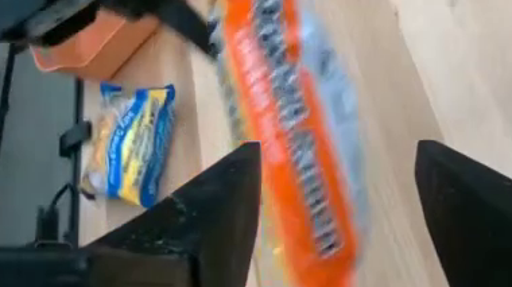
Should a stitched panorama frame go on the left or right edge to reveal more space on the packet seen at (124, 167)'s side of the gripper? left
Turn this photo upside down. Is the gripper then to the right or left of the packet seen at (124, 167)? left
